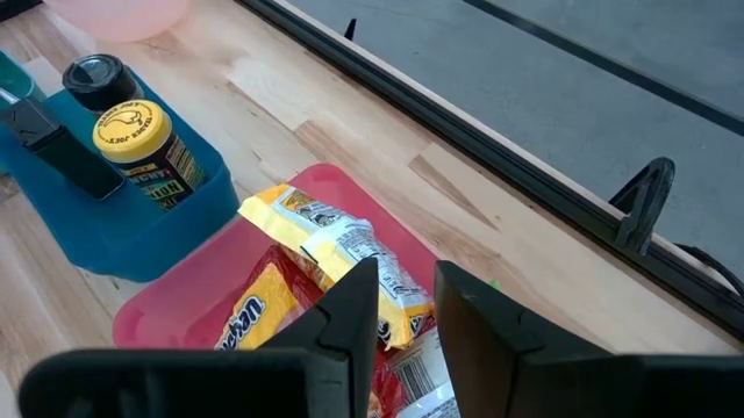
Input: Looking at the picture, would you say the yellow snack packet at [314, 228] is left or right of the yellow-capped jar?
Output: right
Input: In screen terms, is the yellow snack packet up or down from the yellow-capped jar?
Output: down
